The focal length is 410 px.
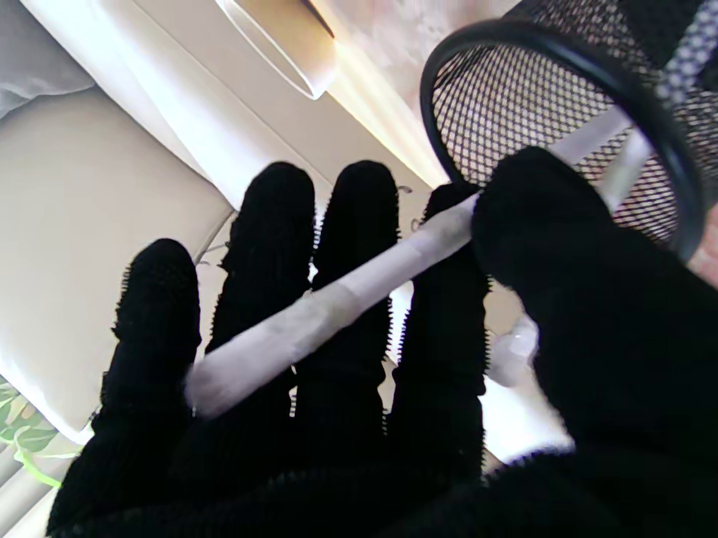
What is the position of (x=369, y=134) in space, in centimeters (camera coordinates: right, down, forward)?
(0.8, -11.5, 35.3)

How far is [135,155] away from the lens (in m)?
0.329

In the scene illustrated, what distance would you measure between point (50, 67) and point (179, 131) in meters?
0.116

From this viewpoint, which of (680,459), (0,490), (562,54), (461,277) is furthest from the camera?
(0,490)

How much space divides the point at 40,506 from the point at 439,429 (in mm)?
342

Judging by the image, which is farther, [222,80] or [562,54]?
[222,80]

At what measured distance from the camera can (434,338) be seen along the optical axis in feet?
0.368

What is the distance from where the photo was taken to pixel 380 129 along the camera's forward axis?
0.355m

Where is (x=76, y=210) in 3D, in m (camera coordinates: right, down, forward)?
(-0.228, -0.048, 0.309)

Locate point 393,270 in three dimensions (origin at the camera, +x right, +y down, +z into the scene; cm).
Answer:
(0.8, 0.0, 10.2)

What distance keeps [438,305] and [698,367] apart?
0.065 metres

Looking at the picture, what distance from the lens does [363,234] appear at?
0.103 m

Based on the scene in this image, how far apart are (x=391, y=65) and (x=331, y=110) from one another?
6.3 centimetres

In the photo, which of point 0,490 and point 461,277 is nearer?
point 461,277

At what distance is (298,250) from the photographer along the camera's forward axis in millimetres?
93

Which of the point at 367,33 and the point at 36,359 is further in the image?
the point at 367,33

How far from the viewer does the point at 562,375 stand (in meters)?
0.062

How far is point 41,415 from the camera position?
28.0 centimetres

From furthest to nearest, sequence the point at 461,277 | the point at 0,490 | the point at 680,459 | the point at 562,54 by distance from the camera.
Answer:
the point at 0,490
the point at 461,277
the point at 562,54
the point at 680,459

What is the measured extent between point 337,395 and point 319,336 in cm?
1.5

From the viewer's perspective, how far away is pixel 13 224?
0.291m

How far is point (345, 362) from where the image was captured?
0.097 meters

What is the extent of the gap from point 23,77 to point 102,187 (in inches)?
4.02
